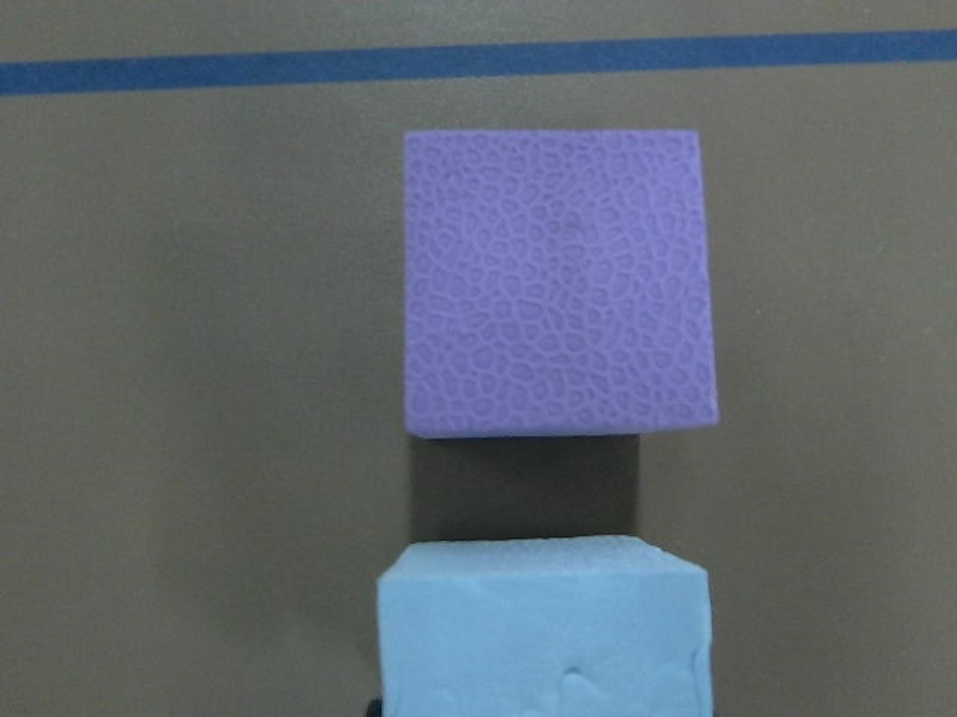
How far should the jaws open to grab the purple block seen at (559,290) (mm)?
61 mm
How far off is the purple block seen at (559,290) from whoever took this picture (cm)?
14 cm
